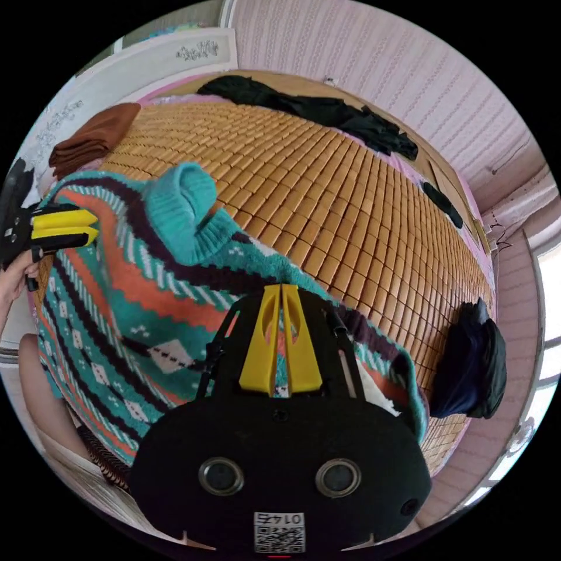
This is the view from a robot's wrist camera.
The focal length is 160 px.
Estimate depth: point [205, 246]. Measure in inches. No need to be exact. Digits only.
7
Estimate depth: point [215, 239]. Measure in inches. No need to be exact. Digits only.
8
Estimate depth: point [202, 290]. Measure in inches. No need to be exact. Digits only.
7
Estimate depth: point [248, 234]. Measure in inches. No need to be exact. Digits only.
8
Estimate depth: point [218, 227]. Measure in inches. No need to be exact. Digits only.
8
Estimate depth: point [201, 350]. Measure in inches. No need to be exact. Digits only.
6
